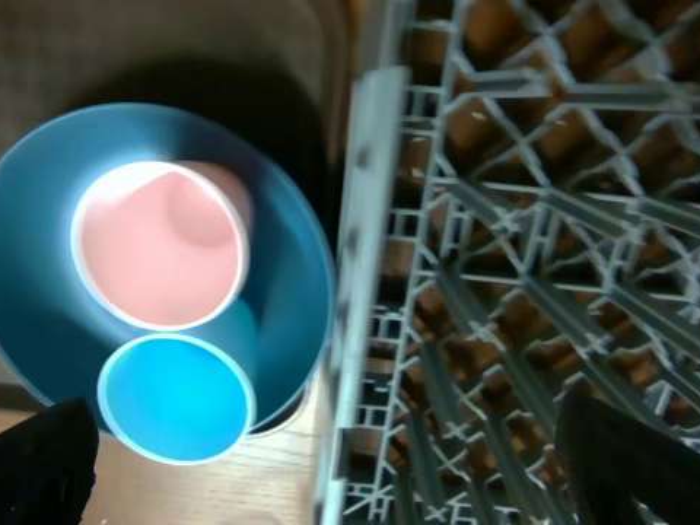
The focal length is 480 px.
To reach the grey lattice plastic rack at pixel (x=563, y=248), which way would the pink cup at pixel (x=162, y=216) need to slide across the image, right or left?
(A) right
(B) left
A
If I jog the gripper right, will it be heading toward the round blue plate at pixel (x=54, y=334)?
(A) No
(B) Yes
A
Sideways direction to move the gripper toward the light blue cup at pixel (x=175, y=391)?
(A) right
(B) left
B
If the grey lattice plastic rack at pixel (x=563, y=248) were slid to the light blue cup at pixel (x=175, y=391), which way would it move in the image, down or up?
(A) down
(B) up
A
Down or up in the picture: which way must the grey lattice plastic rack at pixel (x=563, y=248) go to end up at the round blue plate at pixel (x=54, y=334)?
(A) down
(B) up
A
